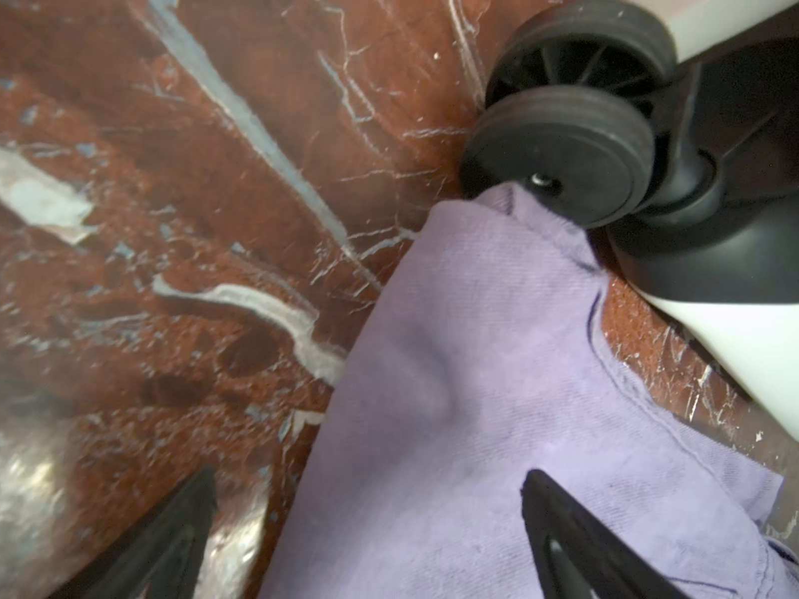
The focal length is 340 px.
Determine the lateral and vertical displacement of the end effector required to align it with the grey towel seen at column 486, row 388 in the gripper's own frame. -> Right 3.9 cm / up 1.6 cm
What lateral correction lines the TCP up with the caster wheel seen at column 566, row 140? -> Right 5.7 cm
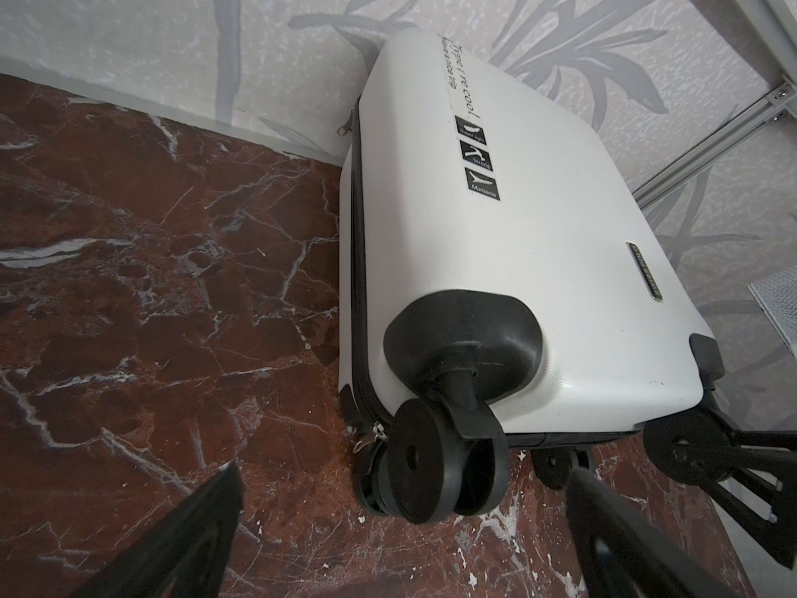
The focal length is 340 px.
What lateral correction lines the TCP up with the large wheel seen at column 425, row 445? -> Right 1.3 cm
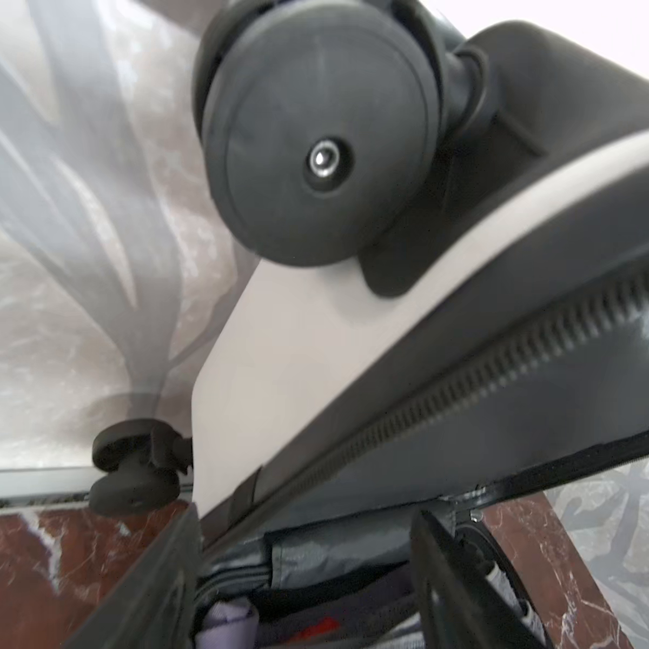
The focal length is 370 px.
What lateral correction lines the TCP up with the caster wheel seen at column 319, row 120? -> Right 0.4 cm
